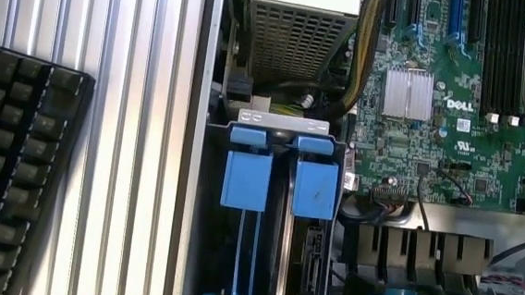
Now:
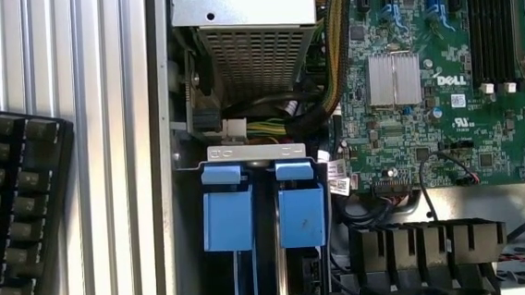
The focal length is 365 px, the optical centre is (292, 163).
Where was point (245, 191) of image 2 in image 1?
[267, 156]
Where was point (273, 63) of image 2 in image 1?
[305, 51]
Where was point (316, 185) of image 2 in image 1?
[332, 163]
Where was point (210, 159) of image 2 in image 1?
[240, 120]
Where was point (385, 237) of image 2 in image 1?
[381, 233]
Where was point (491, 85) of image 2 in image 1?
[496, 115]
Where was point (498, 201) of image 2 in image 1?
[486, 226]
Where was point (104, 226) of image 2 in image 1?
[106, 185]
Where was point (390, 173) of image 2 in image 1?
[390, 181]
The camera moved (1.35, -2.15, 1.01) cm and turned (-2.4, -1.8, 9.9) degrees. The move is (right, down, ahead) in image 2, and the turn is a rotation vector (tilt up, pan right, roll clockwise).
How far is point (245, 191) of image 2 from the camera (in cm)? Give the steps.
Same point in image 1: (267, 156)
Lens distortion: small
Corrected for the turn = (267, 156) rotated by (2.4, 1.8, -9.9) degrees = (276, 144)
Shift in y = 144 − 191 = -47 px
Pixels from centre = 144 − 163 = -19 px
Depth = (focal length × move down − pixels from centre × move ahead) ÷ shift = (365 × (-2.15) − (-19) × 1.01) ÷ (-47) = (-784.75 − (-19.19)) ÷ (-47) = -765.56 ÷ (-47) = 16.3 cm
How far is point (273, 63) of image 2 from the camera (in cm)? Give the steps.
Same point in image 1: (305, 51)
Lens distortion: small
Corrected for the turn = (305, 51) rotated by (2.4, 1.8, -9.9) degrees = (296, 32)
Shift in y = 32 − 63 = -31 px
Pixels from centre = 32 − 163 = -131 px
Depth = (focal length × move down − pixels from centre × move ahead) ÷ shift = (365 × (-2.15) − (-131) × 1.01) ÷ (-31) = (-784.75 − (-132.31)) ÷ (-31) = -652.44 ÷ (-31) = 21.0 cm
